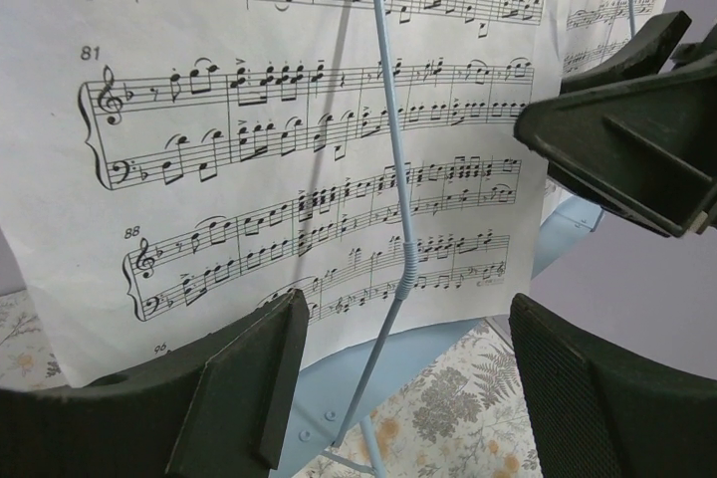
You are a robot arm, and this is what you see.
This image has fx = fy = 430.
lateral correction for the page @ (190, 178) ... left
